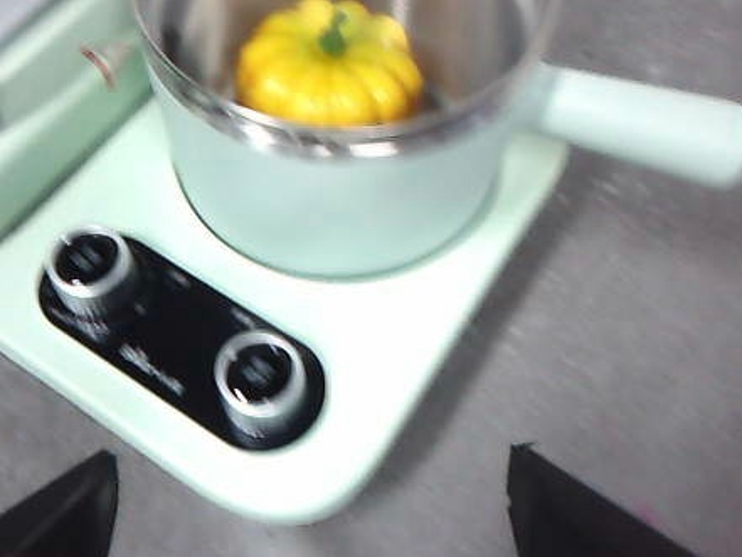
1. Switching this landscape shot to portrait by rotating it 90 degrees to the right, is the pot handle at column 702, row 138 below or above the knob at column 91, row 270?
below
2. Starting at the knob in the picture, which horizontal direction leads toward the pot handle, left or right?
right
